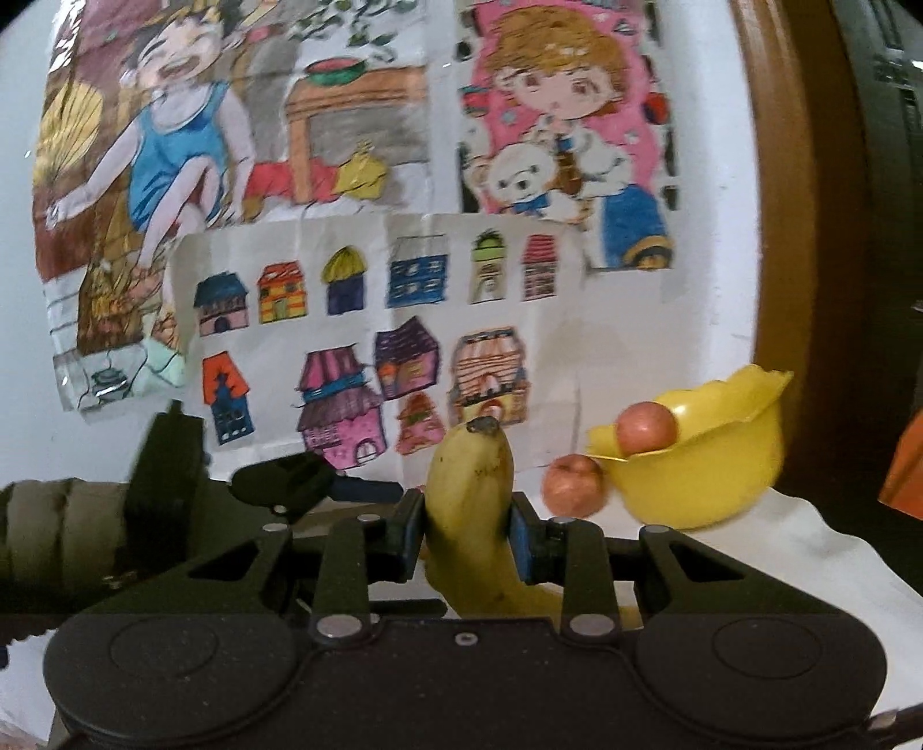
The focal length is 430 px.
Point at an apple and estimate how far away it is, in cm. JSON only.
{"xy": [571, 485], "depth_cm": 39.0}
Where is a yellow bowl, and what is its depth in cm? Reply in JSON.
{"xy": [725, 457], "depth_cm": 28.7}
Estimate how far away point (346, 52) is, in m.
0.262
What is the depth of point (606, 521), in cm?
40.4
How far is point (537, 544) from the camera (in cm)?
9.7
